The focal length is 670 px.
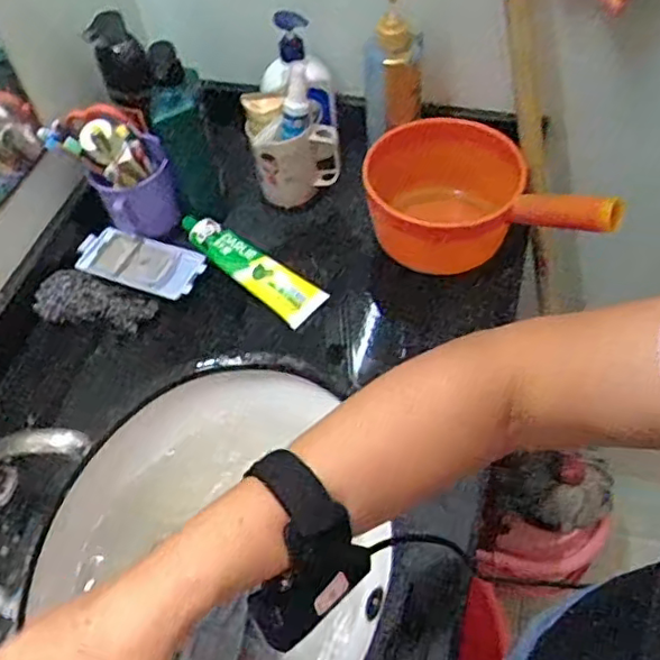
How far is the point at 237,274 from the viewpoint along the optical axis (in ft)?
2.497

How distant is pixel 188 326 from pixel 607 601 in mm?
481

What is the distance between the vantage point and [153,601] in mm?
301

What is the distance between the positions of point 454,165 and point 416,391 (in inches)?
18.44

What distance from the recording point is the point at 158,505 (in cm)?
73.8

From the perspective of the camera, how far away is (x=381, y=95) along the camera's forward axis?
0.806 meters

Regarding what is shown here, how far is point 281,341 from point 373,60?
338 mm

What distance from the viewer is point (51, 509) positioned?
63.8 cm

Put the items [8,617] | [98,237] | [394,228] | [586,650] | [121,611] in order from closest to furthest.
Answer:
[121,611], [586,650], [8,617], [394,228], [98,237]

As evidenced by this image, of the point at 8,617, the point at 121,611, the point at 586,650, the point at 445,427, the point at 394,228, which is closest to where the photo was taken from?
the point at 121,611

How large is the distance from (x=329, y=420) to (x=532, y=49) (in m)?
0.513

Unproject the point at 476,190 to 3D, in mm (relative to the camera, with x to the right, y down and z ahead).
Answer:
(175, -167, 796)

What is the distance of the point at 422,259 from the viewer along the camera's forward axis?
74.3 centimetres

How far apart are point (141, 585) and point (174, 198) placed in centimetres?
55.0

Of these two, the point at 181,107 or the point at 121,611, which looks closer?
the point at 121,611

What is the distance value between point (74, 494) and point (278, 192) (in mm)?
417

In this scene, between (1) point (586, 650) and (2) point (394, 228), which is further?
(2) point (394, 228)

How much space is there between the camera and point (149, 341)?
0.732m

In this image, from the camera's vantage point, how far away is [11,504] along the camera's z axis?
0.633 m

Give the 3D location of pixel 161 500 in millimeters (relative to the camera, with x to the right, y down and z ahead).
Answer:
(-187, 188, 738)

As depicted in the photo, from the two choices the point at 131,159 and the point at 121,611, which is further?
the point at 131,159

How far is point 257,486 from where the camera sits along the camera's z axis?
0.339m

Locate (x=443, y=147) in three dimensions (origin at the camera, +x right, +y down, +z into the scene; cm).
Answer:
(12.8, -20.5, 74.8)
